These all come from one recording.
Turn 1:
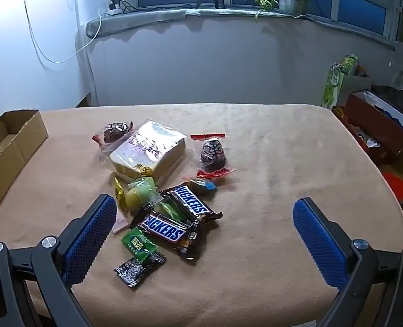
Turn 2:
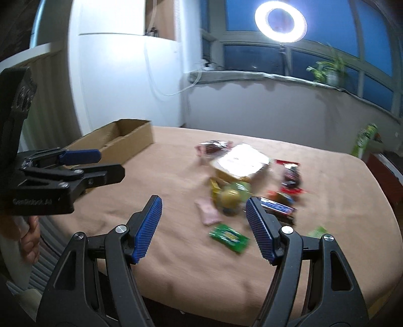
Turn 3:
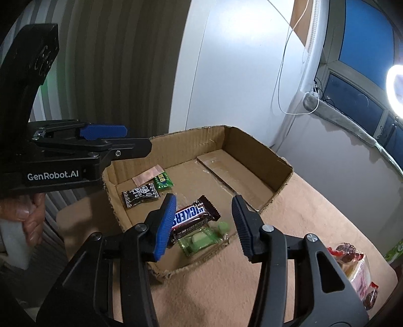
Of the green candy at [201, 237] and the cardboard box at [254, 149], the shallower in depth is the green candy.
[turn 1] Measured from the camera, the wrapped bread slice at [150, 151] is 29.2 cm away.
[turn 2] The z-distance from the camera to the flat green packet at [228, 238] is 17.2 cm.
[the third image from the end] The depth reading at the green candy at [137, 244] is 21.0 cm.
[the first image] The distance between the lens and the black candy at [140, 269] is 19.4 cm.
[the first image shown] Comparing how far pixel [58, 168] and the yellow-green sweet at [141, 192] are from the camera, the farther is pixel [58, 168].
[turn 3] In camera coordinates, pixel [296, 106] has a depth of 59.7 cm.
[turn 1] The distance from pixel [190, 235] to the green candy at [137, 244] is 5.7 cm.
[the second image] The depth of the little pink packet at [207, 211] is 21.1 cm.
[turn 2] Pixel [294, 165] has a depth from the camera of 25.7 cm.
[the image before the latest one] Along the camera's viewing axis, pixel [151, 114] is 65.7 cm out.
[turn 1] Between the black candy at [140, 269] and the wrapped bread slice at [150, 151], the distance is 15.9 cm.
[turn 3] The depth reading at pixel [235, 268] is 14.7 cm.
